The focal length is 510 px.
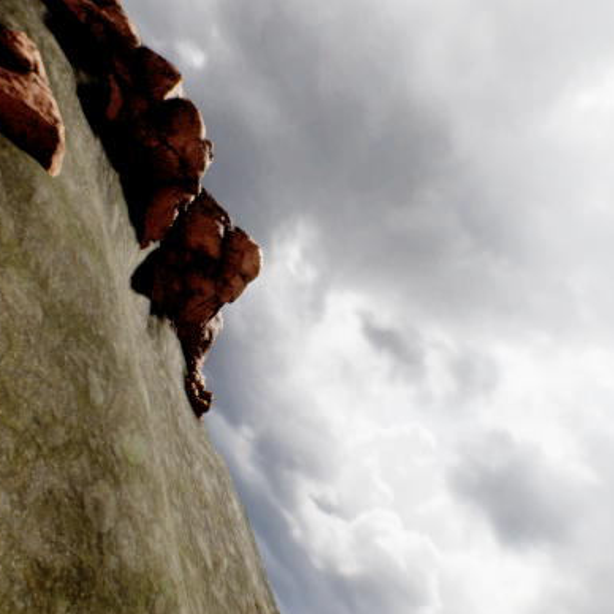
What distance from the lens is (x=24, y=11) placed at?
672 inches

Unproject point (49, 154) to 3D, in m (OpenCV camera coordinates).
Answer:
(-7.19, -4.23, 13.87)

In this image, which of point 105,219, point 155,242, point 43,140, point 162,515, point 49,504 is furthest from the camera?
point 155,242

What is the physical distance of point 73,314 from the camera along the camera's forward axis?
14.3 metres

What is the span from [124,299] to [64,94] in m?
7.79

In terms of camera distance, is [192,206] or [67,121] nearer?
[67,121]

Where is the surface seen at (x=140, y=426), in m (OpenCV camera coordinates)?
(-5.50, 3.85, 16.35)

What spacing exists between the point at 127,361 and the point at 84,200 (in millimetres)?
5677

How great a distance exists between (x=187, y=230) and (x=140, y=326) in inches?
406

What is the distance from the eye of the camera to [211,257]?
1313 inches

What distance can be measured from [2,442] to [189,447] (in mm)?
17822

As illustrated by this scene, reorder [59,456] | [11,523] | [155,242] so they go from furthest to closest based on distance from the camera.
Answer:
[155,242]
[59,456]
[11,523]

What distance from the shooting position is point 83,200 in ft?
55.5

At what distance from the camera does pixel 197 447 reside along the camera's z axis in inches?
1164

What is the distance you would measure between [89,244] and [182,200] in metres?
10.3

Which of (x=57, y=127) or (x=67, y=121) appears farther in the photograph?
(x=67, y=121)

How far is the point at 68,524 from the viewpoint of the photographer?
1144 cm

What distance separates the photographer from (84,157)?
18.7 m

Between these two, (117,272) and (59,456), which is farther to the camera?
(117,272)

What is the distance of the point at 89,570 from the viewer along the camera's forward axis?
11.4 metres

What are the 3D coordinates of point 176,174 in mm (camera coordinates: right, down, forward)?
(-6720, -6658, 25308)

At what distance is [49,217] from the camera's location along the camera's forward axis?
44.9 feet

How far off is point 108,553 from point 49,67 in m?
15.5
